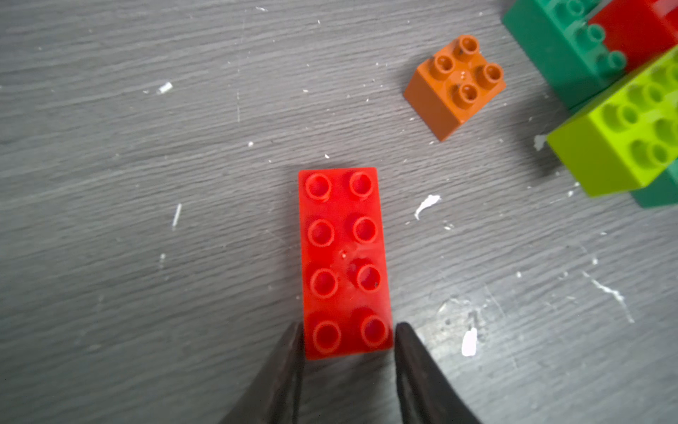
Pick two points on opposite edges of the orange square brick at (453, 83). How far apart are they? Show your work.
Physical size ~ 3.0 cm
Edge pixels: (431, 58), (477, 112)
Apparent size = sqrt((477 - 431)**2 + (112 - 58)**2) = 71 px
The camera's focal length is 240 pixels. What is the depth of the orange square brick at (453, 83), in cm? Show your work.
Depth = focal length * physical size / apparent size = 240 * 3.0 / 71 = 10.1 cm
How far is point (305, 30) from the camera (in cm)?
12.3
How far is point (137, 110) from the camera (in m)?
0.104
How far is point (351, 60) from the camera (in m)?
0.123
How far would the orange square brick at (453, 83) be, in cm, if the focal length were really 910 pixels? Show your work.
Depth = focal length * physical size / apparent size = 910 * 3.0 / 71 = 38.5 cm
